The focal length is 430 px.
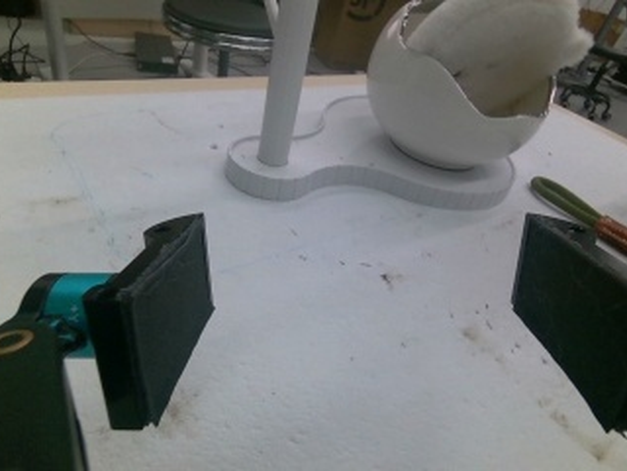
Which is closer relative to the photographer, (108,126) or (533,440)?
(533,440)

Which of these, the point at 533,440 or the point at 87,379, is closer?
the point at 87,379

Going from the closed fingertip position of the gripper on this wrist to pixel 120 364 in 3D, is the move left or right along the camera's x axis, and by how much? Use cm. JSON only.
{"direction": "left", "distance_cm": 4.5}

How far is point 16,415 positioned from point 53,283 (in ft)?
0.12

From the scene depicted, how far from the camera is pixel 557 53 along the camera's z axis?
273mm

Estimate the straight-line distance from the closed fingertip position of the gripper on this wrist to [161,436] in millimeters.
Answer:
91

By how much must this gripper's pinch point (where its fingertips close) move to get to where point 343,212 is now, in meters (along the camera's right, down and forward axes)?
(0.006, -0.021, 0.158)

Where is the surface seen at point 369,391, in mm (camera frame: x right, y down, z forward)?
(23, 63, 170)

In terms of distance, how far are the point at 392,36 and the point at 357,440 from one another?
0.25 meters

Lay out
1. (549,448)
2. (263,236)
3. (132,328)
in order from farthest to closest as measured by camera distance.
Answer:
(263,236) > (549,448) > (132,328)

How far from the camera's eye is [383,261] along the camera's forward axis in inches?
9.41

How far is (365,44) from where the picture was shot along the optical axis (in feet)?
9.04

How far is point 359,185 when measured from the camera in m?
0.30

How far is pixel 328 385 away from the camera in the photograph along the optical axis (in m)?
0.17

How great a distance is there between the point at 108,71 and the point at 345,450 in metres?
2.03

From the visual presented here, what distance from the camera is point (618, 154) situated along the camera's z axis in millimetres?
522

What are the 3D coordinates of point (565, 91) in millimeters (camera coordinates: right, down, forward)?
(2127, -1217, 3503)

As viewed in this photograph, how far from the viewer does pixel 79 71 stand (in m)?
1.74

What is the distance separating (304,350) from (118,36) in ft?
7.87

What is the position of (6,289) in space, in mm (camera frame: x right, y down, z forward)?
(-122, 21, 170)

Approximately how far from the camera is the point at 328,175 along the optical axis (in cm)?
28.6

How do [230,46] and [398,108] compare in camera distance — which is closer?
[398,108]

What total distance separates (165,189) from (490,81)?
9.01 inches

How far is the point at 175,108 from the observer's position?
1.090 feet

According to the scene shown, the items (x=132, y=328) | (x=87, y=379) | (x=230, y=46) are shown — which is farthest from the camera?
(x=230, y=46)

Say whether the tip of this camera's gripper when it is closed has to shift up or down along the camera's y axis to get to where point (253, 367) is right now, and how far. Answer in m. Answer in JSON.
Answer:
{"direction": "down", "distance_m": 0.046}

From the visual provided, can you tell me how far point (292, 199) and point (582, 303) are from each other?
7.93 inches
